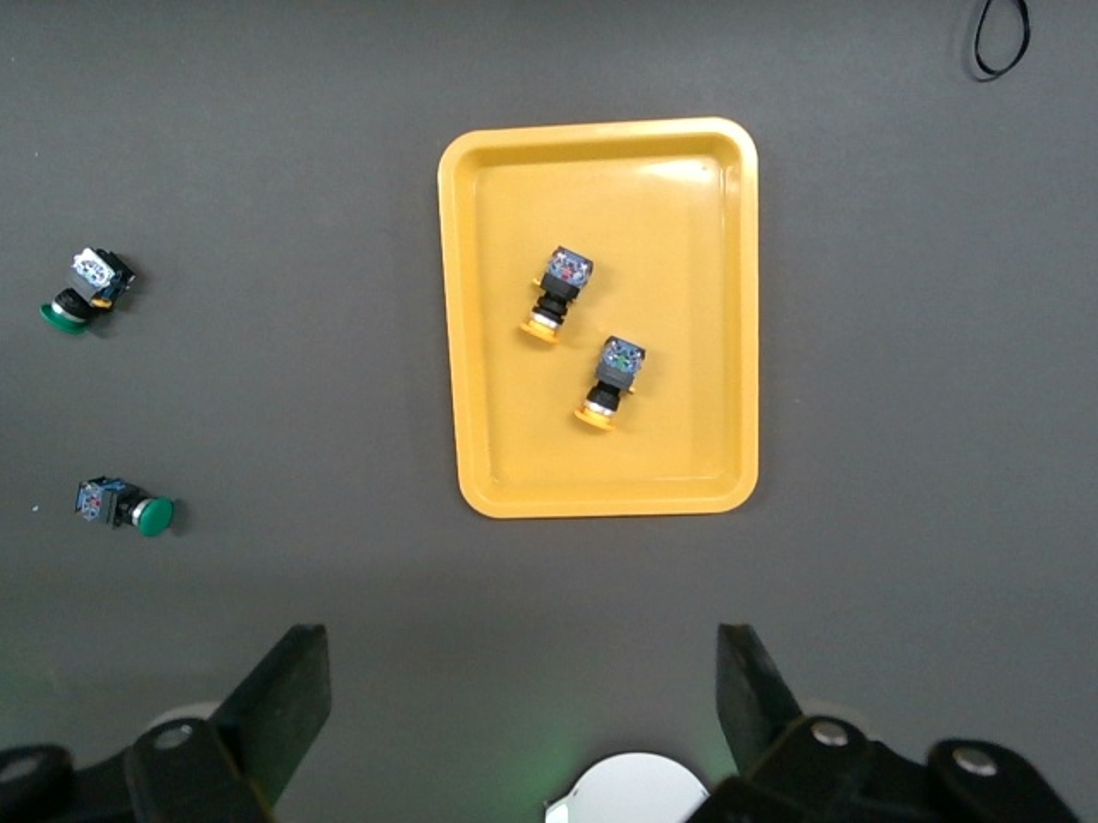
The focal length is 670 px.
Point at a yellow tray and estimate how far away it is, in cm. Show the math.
Pixel: (654, 198)
Endpoints: (595, 126), (610, 515)
Apparent span = √((610 - 595)² + (515 - 126)²) = 389 px
Physical span ≈ 33.1 cm
Distance from the camera = focal length × physical span / apparent span = 670 × 33.1 / 389 = 57.0 cm
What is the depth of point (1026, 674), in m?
0.620
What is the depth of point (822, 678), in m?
0.635
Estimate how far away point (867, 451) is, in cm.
59.7
